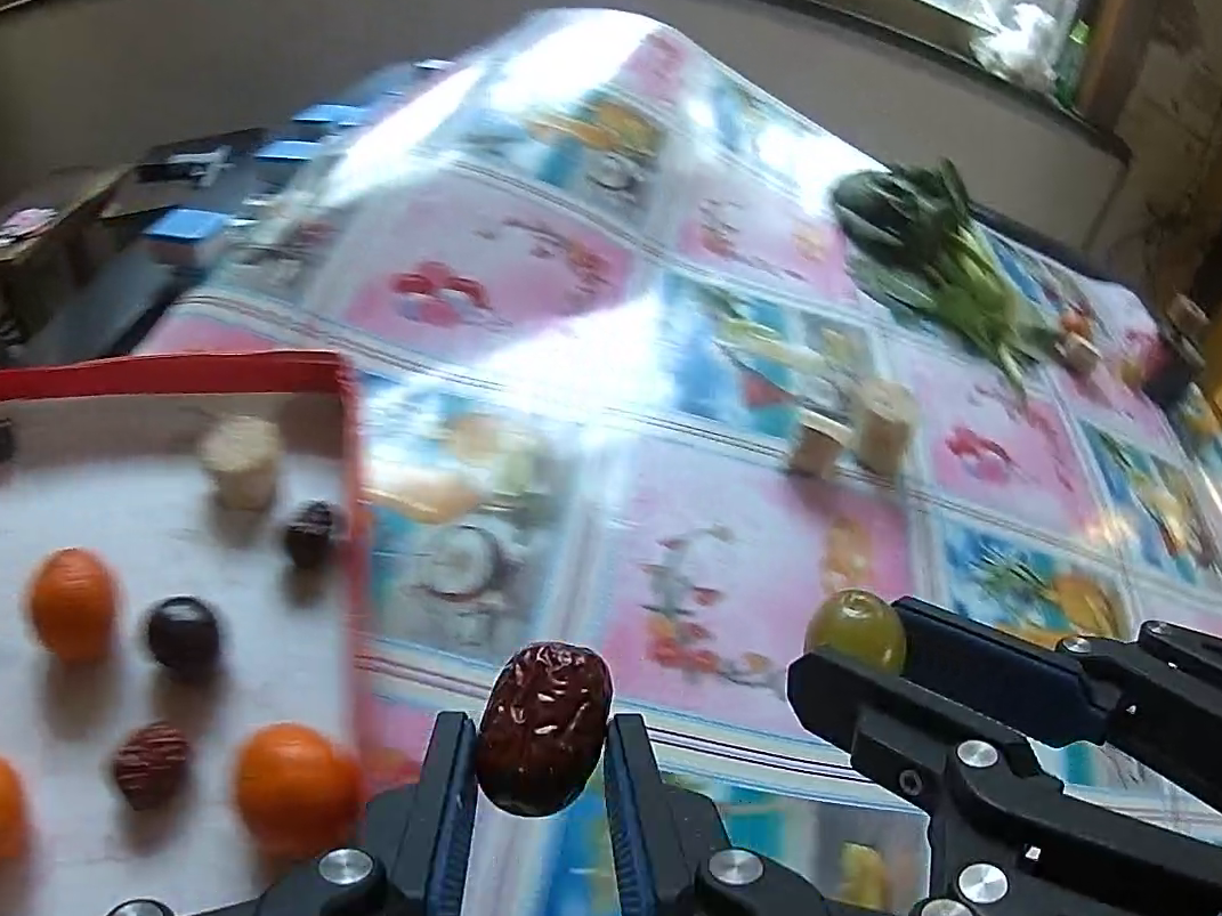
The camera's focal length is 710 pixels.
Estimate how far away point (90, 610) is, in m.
0.186
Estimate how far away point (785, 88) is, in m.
1.030
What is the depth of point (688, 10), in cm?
95.1
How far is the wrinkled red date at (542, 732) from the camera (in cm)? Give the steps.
True span ≈ 3.1 cm
Opposite edges: (515, 815), (571, 645)
Span in the image = √((571 - 515)² + (815 - 645)²) = 179 px
Distance = focal length · true span / span in the image = 710 · 3.1 / 179 = 12.3 cm
